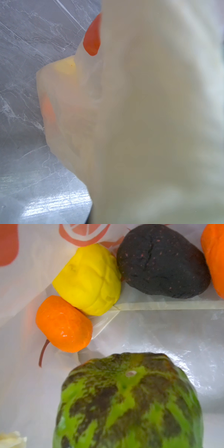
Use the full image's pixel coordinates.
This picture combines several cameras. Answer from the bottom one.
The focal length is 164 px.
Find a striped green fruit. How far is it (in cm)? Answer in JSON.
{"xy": [128, 412], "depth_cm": 5.9}
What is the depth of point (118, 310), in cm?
20.2
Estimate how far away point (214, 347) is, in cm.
18.1
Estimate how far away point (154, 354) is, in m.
0.088
